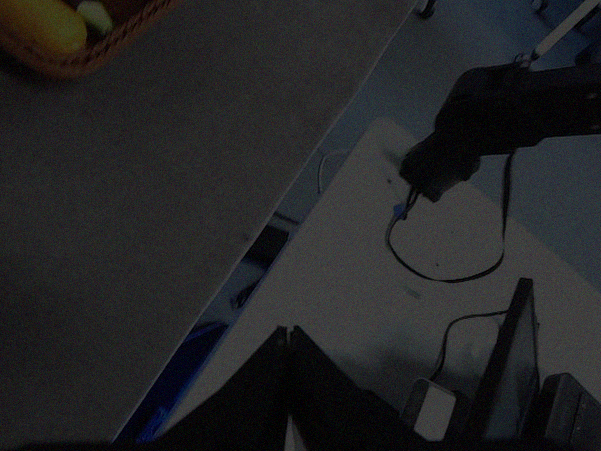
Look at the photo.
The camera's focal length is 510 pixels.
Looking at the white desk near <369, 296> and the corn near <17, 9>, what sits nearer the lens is the corn.
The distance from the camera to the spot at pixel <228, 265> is 0.44 metres.
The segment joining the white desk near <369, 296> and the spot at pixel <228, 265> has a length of 0.14 metres.
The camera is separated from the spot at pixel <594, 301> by 0.64 metres.
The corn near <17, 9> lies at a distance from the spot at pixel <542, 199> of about 1.90 metres.
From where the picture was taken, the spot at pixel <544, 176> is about 1.98 metres away.
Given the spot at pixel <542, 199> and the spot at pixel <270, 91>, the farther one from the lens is the spot at pixel <542, 199>.
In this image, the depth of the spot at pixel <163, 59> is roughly 0.49 metres.
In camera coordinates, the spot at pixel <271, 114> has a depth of 0.52 metres.
